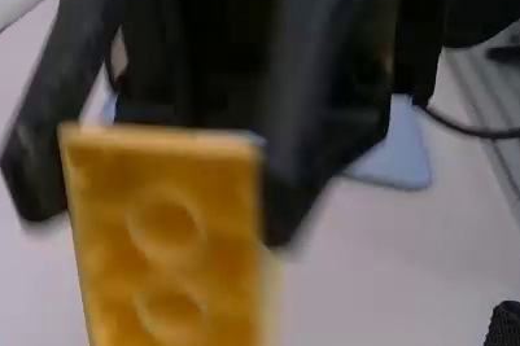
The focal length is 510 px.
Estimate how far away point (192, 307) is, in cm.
7.6
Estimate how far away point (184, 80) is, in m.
0.14
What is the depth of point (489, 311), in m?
0.43
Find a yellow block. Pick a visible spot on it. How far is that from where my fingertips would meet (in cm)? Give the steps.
Where the fingertips would meet: at (242, 334), depth ~ 9.5 cm
Yellow block: at (119, 270), depth ~ 7.7 cm
Ahead = object depth - fingertip depth = 7.7 - 9.5 = -1.8 cm
Right of the fingertips ~ -1.9 cm
Down from the fingertips ~ -1.6 cm
Distance = sqrt(ahead**2 + right**2 + down**2) = sqrt((-1.8)**2 + (-1.9)**2 + (-1.6)**2) = 3.1 cm
